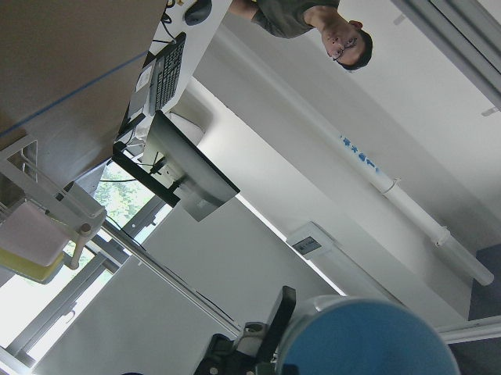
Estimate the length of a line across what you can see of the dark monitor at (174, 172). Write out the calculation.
Real span ≈ 30.9 cm
Edges: (146, 144), (213, 211)
Span in the image = √((213 − 146)² + (211 − 144)²) = 95 px
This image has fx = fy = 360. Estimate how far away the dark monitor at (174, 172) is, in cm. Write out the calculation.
Depth = focal length × real span ÷ span in the image = 360 × 30.9 ÷ 95 = 117.1 cm
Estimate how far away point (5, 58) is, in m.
0.406
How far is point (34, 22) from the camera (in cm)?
40.2
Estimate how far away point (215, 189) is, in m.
1.078
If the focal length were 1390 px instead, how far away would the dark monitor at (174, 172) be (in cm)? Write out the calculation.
Depth = focal length × real span ÷ span in the image = 1390 × 30.9 ÷ 95 = 452.1 cm
